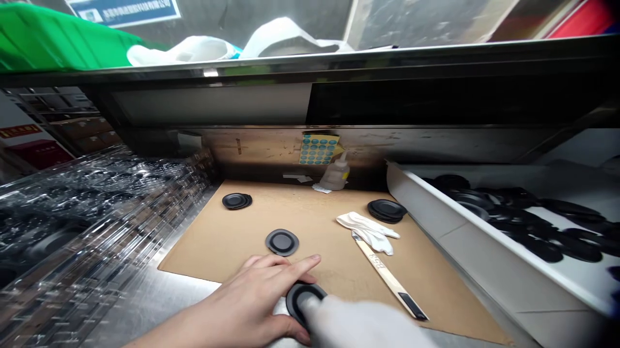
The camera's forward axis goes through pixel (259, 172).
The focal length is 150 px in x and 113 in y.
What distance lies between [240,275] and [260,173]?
15.04 inches

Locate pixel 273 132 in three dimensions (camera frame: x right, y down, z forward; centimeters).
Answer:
(3.7, -14.7, 41.8)

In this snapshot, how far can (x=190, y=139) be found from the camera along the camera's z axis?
1.490 feet

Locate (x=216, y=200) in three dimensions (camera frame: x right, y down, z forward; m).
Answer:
(-0.121, 0.105, 0.426)

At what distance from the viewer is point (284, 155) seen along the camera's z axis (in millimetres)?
469

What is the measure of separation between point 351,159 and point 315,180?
13.1cm

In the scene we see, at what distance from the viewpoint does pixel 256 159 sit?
0.50 m

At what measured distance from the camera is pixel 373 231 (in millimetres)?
304

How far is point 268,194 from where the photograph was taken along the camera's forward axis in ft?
1.47

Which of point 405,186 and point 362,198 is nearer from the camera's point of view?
point 405,186

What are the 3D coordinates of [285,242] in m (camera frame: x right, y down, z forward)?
(0.052, 0.185, 0.304)

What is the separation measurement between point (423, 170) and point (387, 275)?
40.1cm

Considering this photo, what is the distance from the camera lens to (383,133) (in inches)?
14.93

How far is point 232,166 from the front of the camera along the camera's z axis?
546 mm

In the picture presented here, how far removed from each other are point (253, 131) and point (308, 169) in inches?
9.33

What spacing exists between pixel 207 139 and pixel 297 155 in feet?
0.91

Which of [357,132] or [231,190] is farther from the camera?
[231,190]

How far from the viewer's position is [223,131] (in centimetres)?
43.8

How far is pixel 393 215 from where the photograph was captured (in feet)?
1.10

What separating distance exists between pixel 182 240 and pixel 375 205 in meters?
0.45
